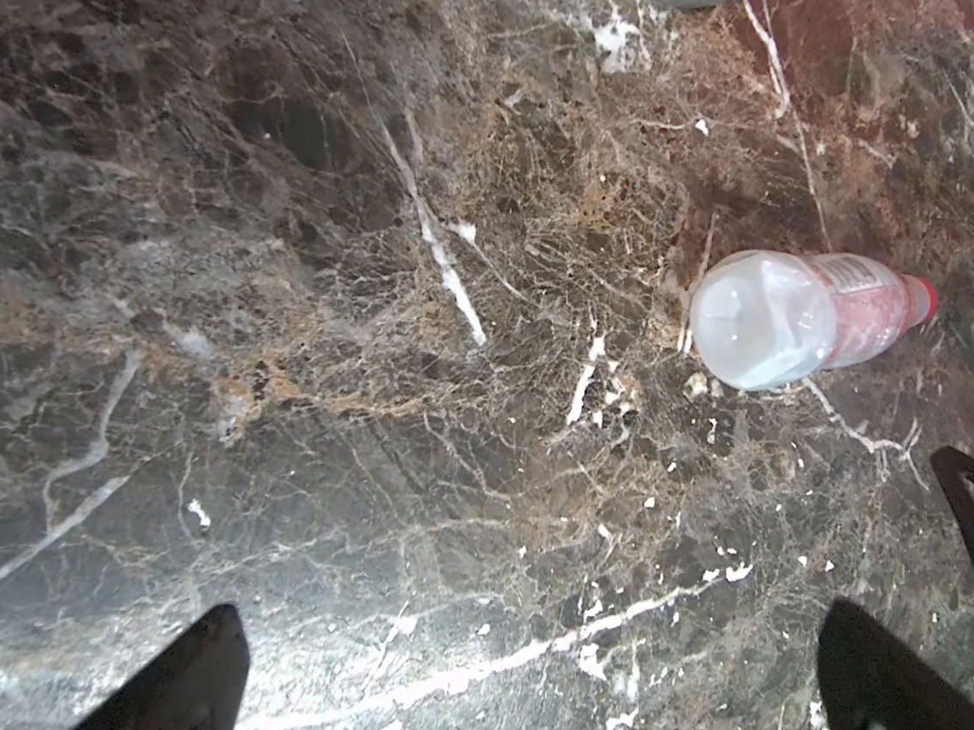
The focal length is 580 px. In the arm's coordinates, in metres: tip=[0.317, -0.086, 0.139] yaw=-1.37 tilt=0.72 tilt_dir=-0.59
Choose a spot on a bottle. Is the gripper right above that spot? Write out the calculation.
Bottle: at (783, 313)
Going straight down, the gripper lands at: (326, 466)
Gap right in the image ≈ 0.164 m
Gap up in the image ≈ 0.049 m
Image right, in the arm's axes = (cos(yaw), sin(yaw)) = (cos(-1.37), sin(-1.37)) = (0.199, -0.980)
Image up, in the arm's axes = (-sin(yaw), cos(yaw)) = (0.980, 0.199)
Move = gap right * image right + gap up * image up = 0.164 * (0.199, -0.980) + 0.049 * (0.980, 0.199) = (0.081, -0.151) m
New position = tip + move = (0.317, -0.086) + (0.081, -0.151) = (0.398, -0.237) m
Length of the move = sqrt(0.081^2 + (-0.151)^2) = 0.171 m
Lined up (within 0.02 m)? 0.171 >= 0.02, so no
